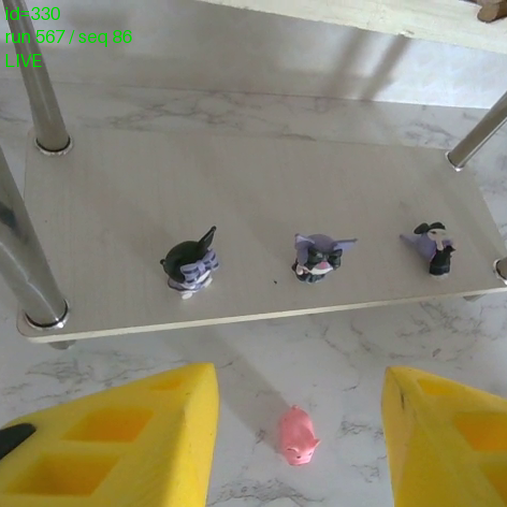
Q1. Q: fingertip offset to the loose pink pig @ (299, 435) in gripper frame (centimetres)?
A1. left: 0.3, down: 24.5 and forward: 17.4

